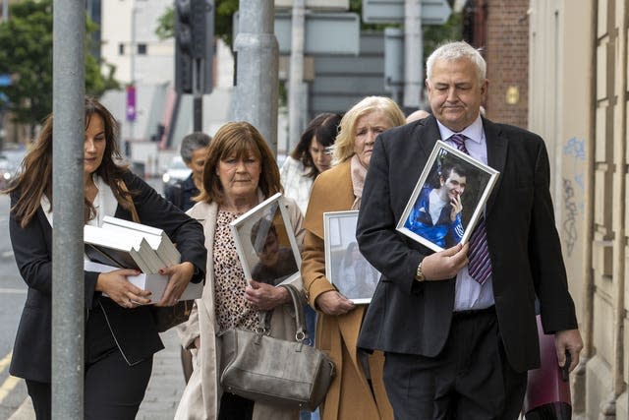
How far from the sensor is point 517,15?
25.4 m

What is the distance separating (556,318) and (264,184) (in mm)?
1918

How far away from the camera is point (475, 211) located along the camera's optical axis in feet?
15.3

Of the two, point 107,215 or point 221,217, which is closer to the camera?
point 107,215

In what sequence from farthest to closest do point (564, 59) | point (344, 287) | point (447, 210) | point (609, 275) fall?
point (564, 59) > point (609, 275) > point (344, 287) > point (447, 210)

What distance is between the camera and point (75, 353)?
3756 mm

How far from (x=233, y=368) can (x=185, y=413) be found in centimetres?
35

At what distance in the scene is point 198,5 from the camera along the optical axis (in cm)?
1545

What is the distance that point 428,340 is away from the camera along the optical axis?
4715 millimetres

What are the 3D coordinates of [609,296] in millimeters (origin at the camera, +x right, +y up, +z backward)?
(1751, -513, -8438)

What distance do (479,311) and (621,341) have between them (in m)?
3.23

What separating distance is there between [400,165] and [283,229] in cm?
151

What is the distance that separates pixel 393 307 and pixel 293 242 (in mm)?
1566

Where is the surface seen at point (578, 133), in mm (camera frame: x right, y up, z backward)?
(1873, 544, -10102)

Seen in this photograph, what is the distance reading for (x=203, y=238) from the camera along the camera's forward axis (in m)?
5.62

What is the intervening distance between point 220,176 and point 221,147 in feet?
0.43

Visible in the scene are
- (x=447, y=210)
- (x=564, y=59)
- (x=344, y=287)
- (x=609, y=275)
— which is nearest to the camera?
(x=447, y=210)

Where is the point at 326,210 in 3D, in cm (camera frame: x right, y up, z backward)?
(5, 0, -632)

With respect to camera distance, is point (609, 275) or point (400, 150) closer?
point (400, 150)

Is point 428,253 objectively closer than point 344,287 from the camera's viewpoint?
Yes

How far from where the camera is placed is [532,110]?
49.1ft

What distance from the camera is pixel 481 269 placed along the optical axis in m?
4.75

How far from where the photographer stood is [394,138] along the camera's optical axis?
4953mm
